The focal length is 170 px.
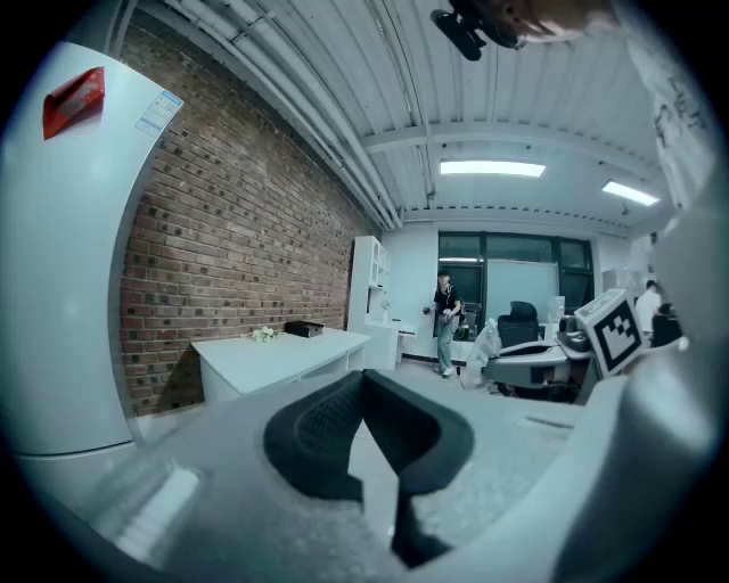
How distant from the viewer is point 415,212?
3286 millimetres

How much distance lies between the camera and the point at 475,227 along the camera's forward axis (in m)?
3.17

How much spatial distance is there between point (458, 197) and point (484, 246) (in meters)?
1.26

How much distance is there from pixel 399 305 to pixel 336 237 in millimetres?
1832

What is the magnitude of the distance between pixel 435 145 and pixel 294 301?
235.6cm

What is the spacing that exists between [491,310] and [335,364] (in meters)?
3.35

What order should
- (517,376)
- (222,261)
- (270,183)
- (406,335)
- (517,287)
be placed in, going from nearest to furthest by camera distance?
(517,376) < (222,261) < (270,183) < (406,335) < (517,287)

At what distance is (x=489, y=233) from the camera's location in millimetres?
3229

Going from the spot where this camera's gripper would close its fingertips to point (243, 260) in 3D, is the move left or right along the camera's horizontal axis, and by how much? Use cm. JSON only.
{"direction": "left", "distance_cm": 82.4}

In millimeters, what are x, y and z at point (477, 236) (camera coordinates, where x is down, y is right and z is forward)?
(-1223, 2424, 3321)

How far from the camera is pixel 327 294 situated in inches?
75.33

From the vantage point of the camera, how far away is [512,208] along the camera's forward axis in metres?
2.62

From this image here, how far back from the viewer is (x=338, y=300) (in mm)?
2148

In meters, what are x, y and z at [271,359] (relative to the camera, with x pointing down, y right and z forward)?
(0.344, -0.487, 0.774)

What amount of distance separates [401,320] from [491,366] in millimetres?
3083

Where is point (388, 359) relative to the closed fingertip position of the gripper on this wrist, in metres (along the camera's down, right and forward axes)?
(0.798, 0.259, 1.957)

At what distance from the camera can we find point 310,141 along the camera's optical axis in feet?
4.40

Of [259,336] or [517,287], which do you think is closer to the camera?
[259,336]

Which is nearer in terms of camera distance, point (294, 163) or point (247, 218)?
point (247, 218)

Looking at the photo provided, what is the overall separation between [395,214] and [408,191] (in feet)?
1.57

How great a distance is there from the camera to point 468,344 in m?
2.96

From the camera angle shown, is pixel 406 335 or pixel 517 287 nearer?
pixel 406 335

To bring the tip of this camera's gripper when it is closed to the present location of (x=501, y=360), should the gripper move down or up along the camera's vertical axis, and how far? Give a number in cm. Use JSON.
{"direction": "down", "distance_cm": 3.1}

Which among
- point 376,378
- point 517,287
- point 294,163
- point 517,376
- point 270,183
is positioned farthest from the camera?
point 517,287

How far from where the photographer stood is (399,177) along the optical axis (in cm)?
234.1

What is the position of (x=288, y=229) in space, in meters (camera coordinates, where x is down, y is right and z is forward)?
(-0.519, -0.657, 1.314)

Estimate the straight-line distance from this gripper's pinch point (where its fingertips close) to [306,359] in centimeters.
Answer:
88.3
